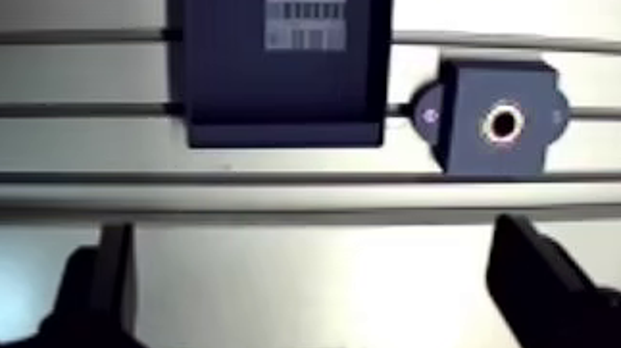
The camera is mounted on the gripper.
> What's the distance from my viewpoint to point [162, 68], in mm?
461 millimeters
> From the camera, how far is point [43, 133], in mm?
467 millimeters
> depth from camera for point [473, 322]
Use mm.
567 millimeters
> Estimate the camera's range to point [252, 127]. Use mm.
456 millimeters
> Using depth, how far is point [43, 133] from point [50, 268], in mm?
99 millimeters
> what depth is point [512, 116] at
Use mm.
485 millimeters
